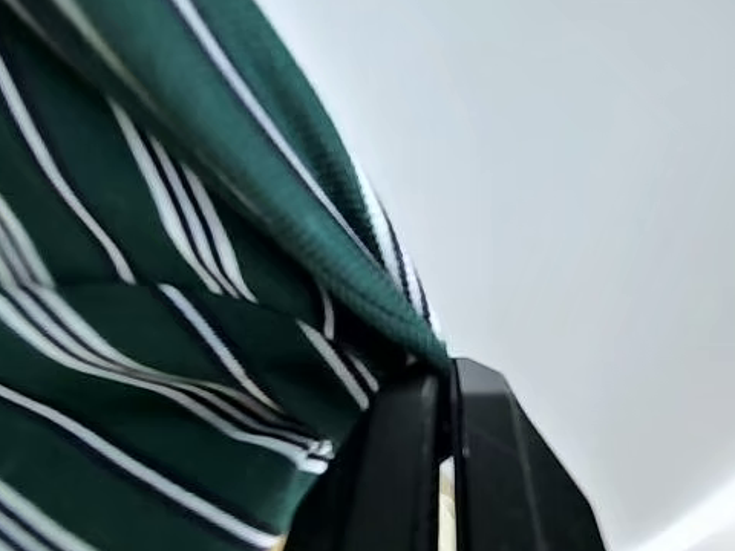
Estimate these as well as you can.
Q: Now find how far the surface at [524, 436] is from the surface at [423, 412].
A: Measured in 3D, the distance from the surface at [423, 412] to the surface at [524, 436] is 1.6 cm.
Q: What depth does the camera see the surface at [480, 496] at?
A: Along the camera's viewing axis, the surface at [480, 496] is 5.6 cm out.
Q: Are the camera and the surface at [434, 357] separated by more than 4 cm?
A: Yes.
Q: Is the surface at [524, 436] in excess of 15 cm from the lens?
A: No.
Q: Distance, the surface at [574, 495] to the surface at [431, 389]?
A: Between the surface at [574, 495] and the surface at [431, 389], the distance is 2.8 cm.
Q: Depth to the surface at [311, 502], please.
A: The camera sees the surface at [311, 502] at a depth of 6.1 cm.
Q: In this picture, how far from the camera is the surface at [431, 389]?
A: From the viewpoint of this photo, the surface at [431, 389] is 7.7 cm away.
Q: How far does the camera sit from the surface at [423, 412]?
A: Measured from the camera, the surface at [423, 412] is 7.0 cm away.
